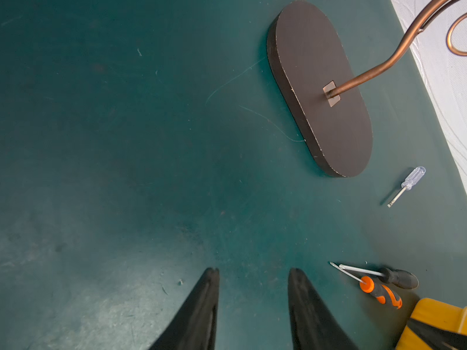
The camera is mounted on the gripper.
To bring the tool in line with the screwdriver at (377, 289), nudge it right.
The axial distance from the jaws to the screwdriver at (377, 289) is 4.5 inches.
